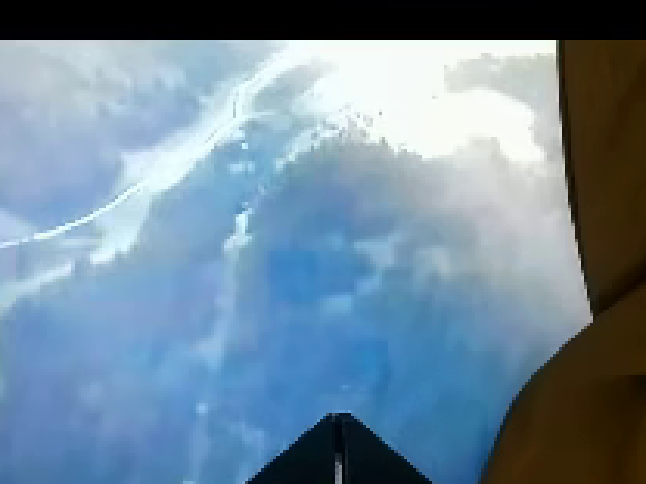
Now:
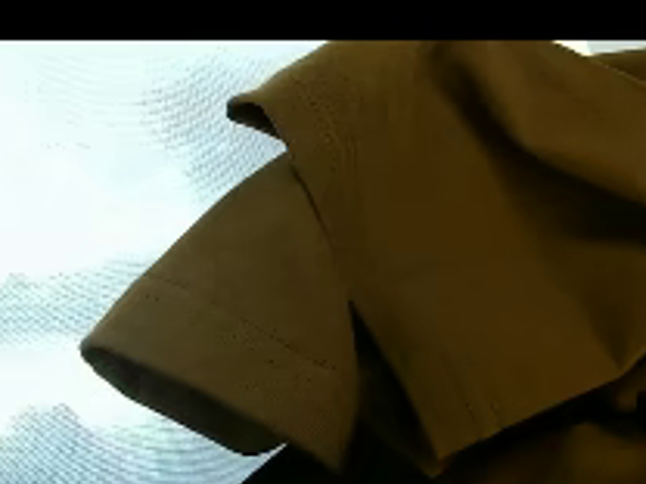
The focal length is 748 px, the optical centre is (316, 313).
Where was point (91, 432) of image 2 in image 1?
[510, 152]
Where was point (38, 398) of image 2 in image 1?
[484, 122]
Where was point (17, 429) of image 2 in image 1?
[468, 138]
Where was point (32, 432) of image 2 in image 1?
[476, 142]
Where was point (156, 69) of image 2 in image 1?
out of view
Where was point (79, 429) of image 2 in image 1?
[503, 148]
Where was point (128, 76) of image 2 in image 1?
out of view
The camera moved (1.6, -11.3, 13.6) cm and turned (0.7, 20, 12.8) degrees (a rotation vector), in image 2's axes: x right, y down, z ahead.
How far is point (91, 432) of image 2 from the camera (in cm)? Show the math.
In image 1: (510, 152)
Lens distortion: small
Corrected for the turn = (510, 152) rotated by (-0.7, -20, -12.8) degrees = (208, 155)
Shift in y = 155 - 432 = -277 px
Pixels from centre = 155 - 313 = -158 px
Depth = (focal length * move down - pixels from centre * move ahead) / shift = (748 * (-11.3) - (-158) * 13.6) / (-277) = (-8452.4 - (-2148.8)) / (-277) = -6303.6 / (-277) = 22.8 cm
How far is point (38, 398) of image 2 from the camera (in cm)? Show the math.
In image 1: (484, 122)
Lens distortion: small
Corrected for the turn = (484, 122) rotated by (-0.7, -20, -12.8) degrees = (177, 130)
Shift in y = 130 - 398 = -268 px
Pixels from centre = 130 - 313 = -183 px
Depth = (focal length * move down - pixels from centre * move ahead) / shift = (748 * (-11.3) - (-183) * 13.6) / (-268) = (-8452.4 - (-2488.8)) / (-268) = -5963.6 / (-268) = 22.3 cm
